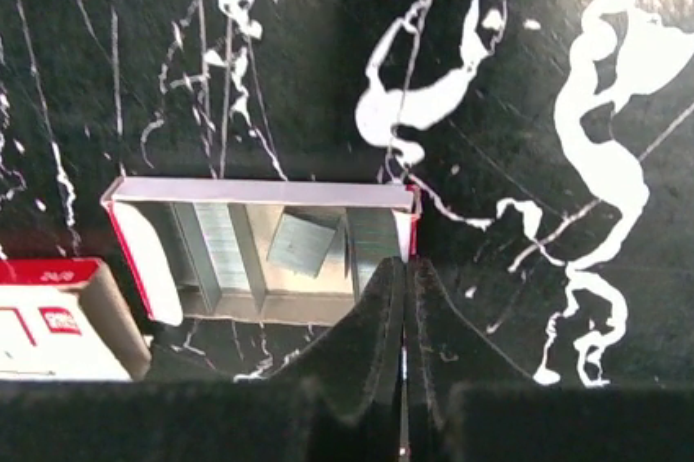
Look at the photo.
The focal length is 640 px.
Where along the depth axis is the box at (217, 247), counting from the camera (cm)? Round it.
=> 16
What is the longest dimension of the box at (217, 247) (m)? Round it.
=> 0.07
